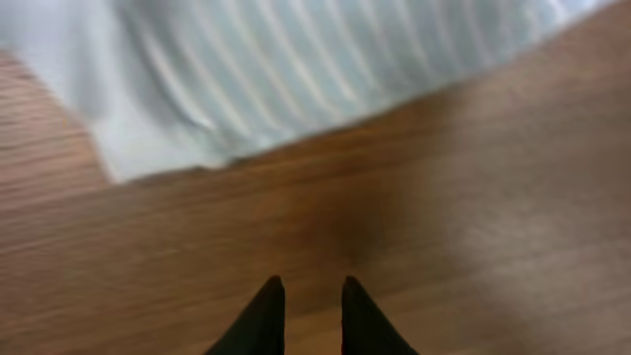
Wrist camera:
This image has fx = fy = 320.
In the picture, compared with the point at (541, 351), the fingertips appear higher.
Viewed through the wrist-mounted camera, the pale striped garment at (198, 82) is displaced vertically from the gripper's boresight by 5 cm up.
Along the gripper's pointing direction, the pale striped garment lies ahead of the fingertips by 5 cm.
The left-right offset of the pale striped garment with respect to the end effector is 4 cm to the left.
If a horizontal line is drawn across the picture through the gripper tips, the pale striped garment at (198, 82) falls above it.
